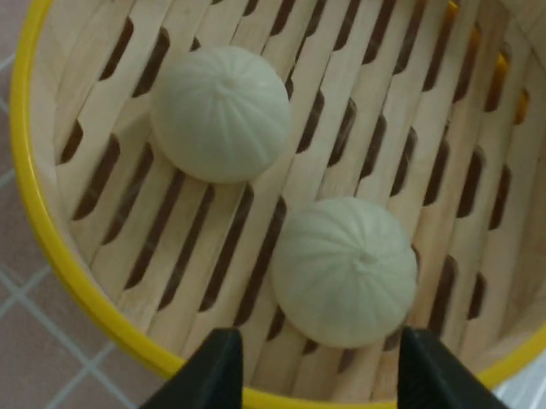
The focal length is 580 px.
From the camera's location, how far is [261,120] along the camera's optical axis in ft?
0.699

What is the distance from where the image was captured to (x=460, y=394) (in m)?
0.089

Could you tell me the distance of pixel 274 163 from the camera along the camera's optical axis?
0.238 metres

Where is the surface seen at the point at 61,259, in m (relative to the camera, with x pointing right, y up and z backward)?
(-0.064, -0.017, -0.181)

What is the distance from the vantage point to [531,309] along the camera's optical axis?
223 millimetres

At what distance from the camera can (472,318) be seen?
229mm

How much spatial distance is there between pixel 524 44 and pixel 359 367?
15.9 cm

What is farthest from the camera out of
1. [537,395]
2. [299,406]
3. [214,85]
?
[537,395]

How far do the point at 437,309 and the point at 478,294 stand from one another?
0.72 inches

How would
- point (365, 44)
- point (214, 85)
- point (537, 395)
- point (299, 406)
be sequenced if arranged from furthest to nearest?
point (365, 44) > point (537, 395) > point (214, 85) > point (299, 406)

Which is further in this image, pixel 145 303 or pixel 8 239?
pixel 8 239

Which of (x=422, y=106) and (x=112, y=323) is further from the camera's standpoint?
(x=422, y=106)

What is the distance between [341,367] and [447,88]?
0.423 feet

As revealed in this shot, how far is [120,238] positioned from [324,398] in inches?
3.77

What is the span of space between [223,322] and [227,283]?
1.5cm

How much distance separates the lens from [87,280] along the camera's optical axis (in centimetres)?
18.0

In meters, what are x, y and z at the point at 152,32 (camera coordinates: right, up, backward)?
(-0.050, 0.072, -0.249)

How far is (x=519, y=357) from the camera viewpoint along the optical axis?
18.4 centimetres

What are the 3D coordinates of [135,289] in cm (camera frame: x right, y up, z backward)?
(-5.0, -3.1, -21.6)

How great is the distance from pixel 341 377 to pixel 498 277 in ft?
0.248

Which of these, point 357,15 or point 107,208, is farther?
point 357,15

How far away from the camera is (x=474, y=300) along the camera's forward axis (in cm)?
23.2

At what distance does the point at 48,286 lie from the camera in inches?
9.43
